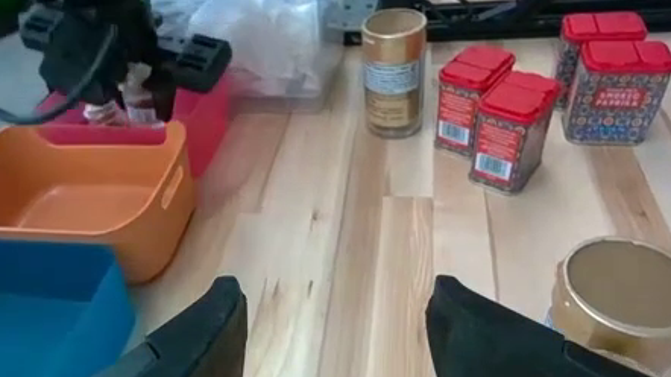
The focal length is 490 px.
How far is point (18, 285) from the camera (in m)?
0.413
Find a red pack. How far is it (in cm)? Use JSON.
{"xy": [483, 63], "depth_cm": 44.0}
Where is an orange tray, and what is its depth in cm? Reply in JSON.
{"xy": [31, 189], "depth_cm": 50.4}
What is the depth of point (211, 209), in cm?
47.1
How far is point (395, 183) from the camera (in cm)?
46.1
